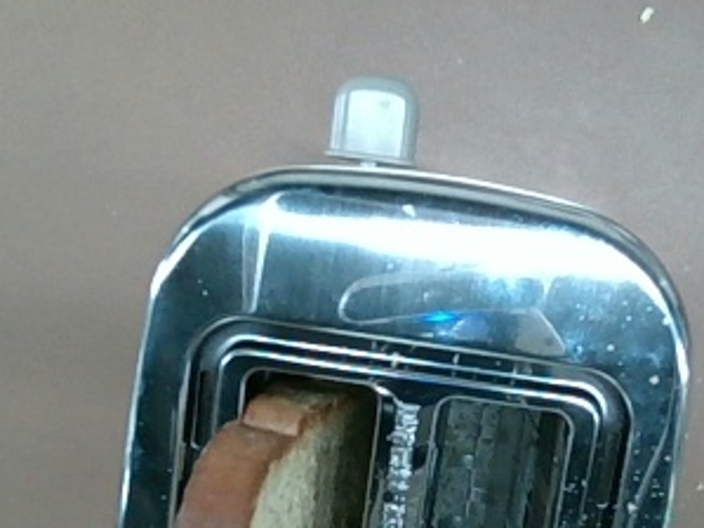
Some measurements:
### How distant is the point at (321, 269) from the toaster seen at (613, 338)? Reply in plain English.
The point at (321, 269) lies at a distance from the toaster seen at (613, 338) of about 7.8 cm.

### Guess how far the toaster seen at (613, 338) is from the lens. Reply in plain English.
Along the camera's viewing axis, the toaster seen at (613, 338) is 23.2 cm out.

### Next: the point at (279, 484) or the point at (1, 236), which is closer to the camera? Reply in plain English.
From the camera's viewpoint, the closer of the point at (279, 484) and the point at (1, 236) is the point at (279, 484).

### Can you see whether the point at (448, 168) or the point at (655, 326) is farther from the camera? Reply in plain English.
Of the point at (448, 168) and the point at (655, 326), the one sitting further away is the point at (448, 168).

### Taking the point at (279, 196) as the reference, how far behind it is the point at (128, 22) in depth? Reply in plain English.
From the viewpoint, the point at (128, 22) is farther than the point at (279, 196) by approximately 18.9 cm.

